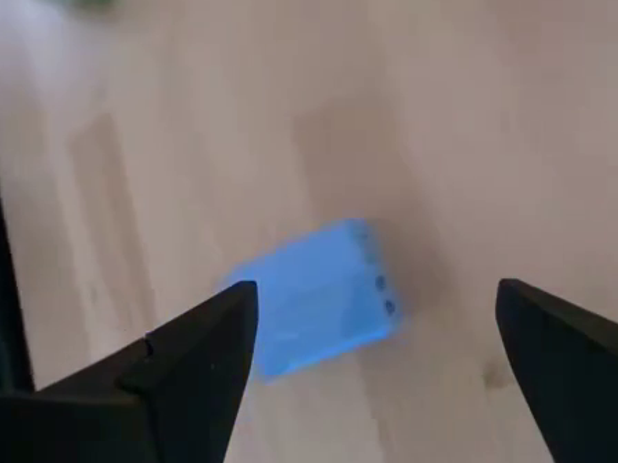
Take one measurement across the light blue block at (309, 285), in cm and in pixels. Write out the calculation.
Actual size ~ 4.4 cm
Endpoints: (294, 242), (335, 354)
Size in pixels = sqrt((335 - 294)**2 + (354 - 242)**2) = 119 px
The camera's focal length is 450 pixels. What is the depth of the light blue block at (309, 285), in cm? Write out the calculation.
Depth = focal length * actual size / size in pixels = 450 * 4.4 / 119 = 16.6 cm
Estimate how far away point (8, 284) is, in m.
0.255
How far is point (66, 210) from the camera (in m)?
0.244
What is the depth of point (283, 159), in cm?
20.2
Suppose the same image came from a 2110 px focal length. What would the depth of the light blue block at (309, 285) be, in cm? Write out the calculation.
Depth = focal length * actual size / size in pixels = 2110 * 4.4 / 119 = 78.0 cm
